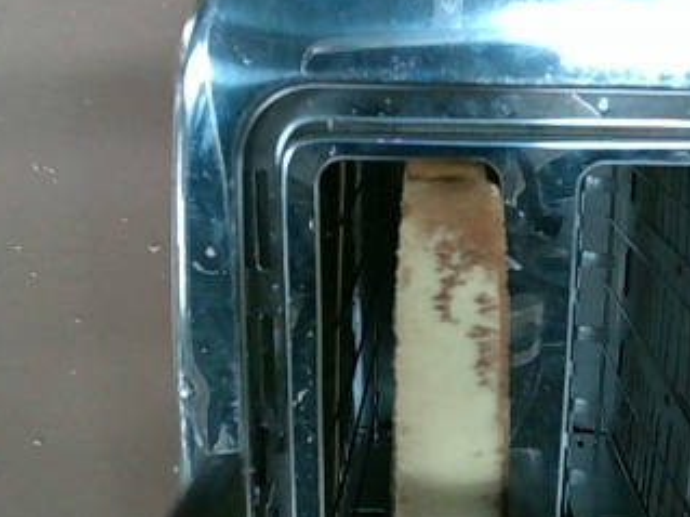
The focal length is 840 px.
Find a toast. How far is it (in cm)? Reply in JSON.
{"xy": [448, 420], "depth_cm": 14.0}
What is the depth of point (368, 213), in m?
0.207
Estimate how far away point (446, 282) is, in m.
0.142
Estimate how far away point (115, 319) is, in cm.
36.6
